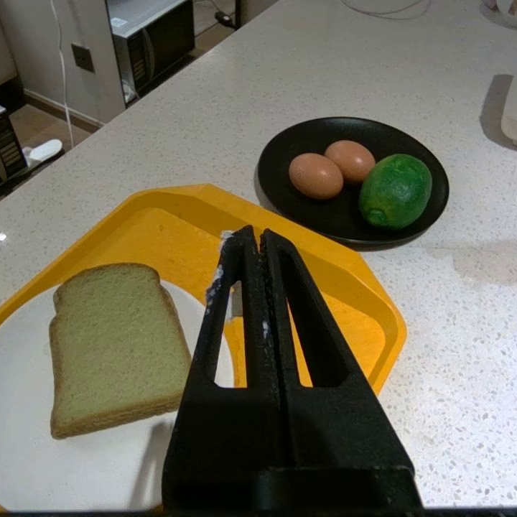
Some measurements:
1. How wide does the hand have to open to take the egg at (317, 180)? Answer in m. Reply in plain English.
The egg at (317, 180) is roughly 0.059 m across.
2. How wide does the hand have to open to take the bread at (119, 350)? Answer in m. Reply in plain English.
The bread at (119, 350) is roughly 0.104 m across.
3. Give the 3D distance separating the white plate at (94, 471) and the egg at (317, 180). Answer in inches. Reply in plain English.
A string stretched from the white plate at (94, 471) to the egg at (317, 180) would measure 13.3 in.
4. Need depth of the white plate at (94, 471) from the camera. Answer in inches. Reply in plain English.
From where the picture was taken, the white plate at (94, 471) is about 13.0 in away.
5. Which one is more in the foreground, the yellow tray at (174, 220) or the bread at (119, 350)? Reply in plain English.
For the yellow tray at (174, 220) versus the bread at (119, 350), closer to the camera is the bread.
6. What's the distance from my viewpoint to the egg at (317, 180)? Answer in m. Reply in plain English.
The egg at (317, 180) has a depth from the camera of 0.482 m.
